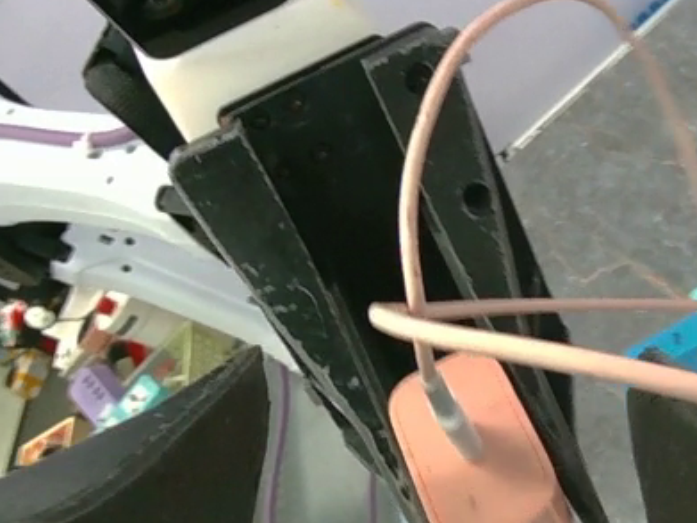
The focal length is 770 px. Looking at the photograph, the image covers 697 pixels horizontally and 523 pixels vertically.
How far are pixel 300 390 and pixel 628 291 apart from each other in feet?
1.40

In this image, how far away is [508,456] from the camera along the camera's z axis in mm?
158

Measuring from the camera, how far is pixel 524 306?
7.10 inches

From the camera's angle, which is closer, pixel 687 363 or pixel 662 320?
pixel 687 363

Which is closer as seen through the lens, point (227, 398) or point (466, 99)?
point (227, 398)

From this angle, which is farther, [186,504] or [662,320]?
[662,320]

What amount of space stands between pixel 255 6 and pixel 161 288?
0.35m

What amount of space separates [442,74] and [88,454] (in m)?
0.12

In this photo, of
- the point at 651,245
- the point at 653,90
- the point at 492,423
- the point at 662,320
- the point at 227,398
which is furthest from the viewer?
the point at 653,90

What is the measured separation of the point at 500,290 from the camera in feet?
0.60

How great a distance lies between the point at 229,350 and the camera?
985 millimetres

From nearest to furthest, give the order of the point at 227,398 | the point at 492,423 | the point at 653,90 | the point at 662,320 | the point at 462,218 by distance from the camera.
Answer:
the point at 227,398 → the point at 492,423 → the point at 462,218 → the point at 662,320 → the point at 653,90

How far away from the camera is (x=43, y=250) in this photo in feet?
1.66

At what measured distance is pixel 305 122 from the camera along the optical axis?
203 mm

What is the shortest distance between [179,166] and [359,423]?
0.07 meters

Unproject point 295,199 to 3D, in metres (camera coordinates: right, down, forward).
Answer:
(-0.013, -0.017, 0.210)

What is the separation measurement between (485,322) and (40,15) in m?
0.68

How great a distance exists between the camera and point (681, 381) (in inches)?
4.50

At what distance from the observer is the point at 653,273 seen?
0.56 m

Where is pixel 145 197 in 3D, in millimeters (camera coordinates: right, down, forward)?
(-94, -30, 383)

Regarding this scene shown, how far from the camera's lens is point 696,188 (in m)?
0.55

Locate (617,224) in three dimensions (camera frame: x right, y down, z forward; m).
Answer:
(0.221, -0.031, 0.609)

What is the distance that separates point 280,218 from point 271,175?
17 mm
